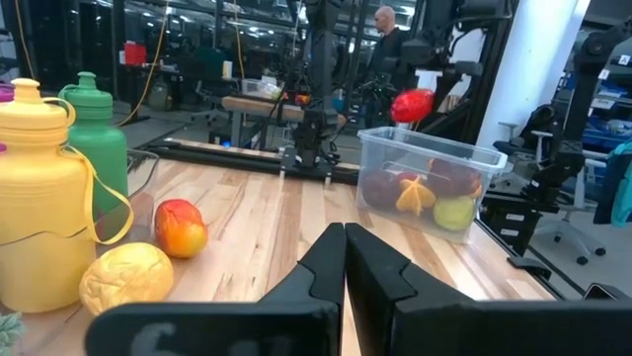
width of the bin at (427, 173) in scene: 21.5 cm.
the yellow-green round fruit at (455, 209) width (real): 6.5 cm.
